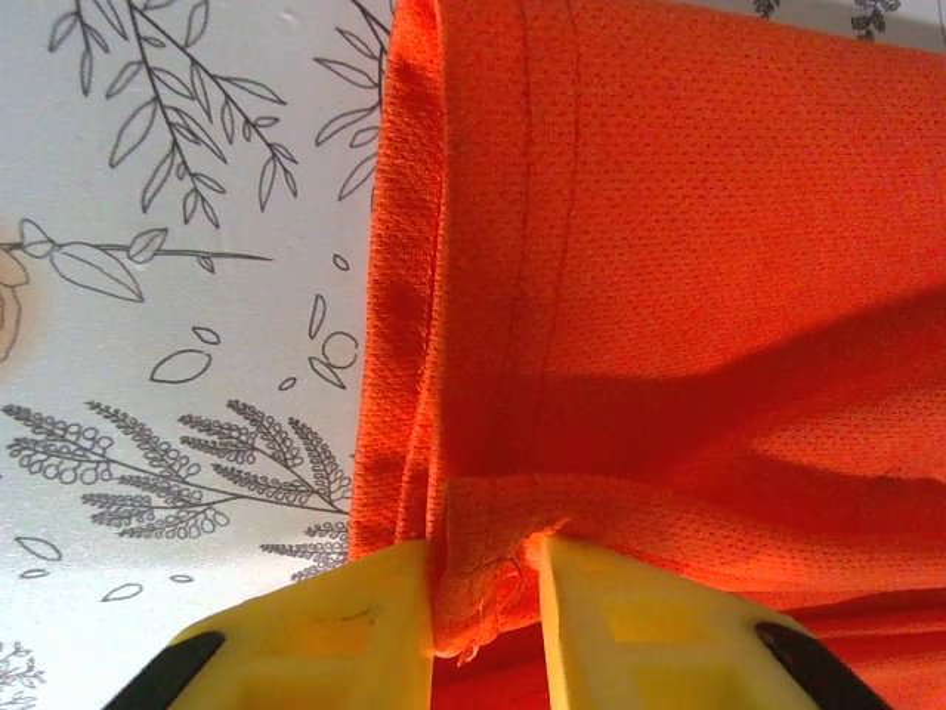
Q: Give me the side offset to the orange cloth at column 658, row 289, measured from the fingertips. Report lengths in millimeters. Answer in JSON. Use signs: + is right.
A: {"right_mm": 28}
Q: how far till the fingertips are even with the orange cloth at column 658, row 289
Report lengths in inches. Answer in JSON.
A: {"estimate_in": 0.8}
